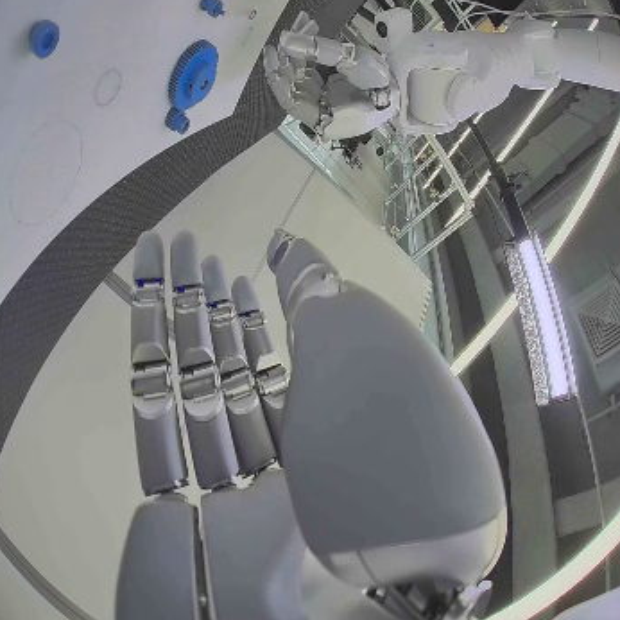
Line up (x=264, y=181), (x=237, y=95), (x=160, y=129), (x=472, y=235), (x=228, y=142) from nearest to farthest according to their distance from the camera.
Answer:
1. (x=160, y=129)
2. (x=237, y=95)
3. (x=228, y=142)
4. (x=264, y=181)
5. (x=472, y=235)

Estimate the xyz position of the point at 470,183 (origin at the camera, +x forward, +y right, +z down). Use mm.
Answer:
(2321, 1874, -1219)

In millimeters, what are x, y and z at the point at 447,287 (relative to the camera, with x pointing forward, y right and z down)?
(2176, 1369, -187)

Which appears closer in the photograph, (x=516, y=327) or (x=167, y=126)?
(x=167, y=126)

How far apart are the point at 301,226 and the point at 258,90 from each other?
67.0 centimetres

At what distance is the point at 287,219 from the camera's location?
1024 millimetres

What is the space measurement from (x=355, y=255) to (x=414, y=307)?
42.6cm

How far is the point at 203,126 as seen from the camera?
0.958ft

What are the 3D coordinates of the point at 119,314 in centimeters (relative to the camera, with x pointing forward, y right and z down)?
(72.1, -68.9, 0.8)

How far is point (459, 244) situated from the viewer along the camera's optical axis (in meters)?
2.262

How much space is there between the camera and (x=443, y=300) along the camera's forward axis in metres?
1.994

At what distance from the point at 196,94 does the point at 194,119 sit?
0.244 ft

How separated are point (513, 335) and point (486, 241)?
2.943 feet

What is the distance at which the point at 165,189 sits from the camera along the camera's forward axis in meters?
0.309

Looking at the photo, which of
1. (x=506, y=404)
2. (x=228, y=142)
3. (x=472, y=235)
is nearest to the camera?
(x=228, y=142)

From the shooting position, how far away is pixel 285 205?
1.025m

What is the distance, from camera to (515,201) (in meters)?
0.521

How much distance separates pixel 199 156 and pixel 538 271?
0.811 meters

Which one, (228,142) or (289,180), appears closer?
(228,142)

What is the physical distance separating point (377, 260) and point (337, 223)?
0.252 meters

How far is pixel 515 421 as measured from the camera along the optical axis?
4.209 feet

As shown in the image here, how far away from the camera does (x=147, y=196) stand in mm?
270

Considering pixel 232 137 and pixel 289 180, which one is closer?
pixel 232 137
